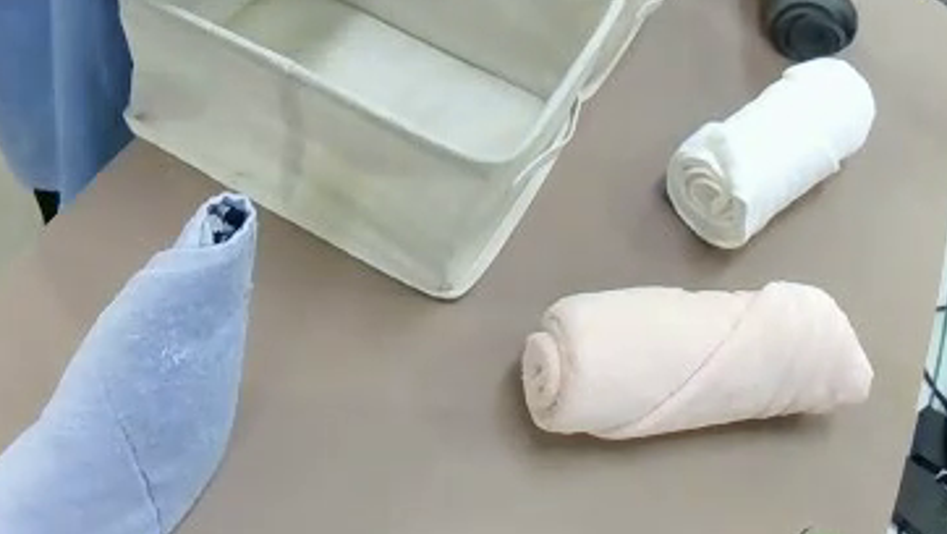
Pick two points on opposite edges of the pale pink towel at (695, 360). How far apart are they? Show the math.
Physical size ≈ 8.5 cm
Opposite edges: (688, 290), (703, 425)
Apparent size = sqrt((703 - 688)^2 + (425 - 290)^2) = 136 px
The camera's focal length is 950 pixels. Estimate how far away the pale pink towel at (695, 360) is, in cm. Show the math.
Distance = focal length * physical size / apparent size = 950 * 8.5 / 136 = 59.4 cm
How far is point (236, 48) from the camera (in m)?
0.523
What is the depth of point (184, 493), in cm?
49.3
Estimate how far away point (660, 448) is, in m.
0.599
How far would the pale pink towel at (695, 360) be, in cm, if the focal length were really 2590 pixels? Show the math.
Distance = focal length * physical size / apparent size = 2590 * 8.5 / 136 = 161.9 cm
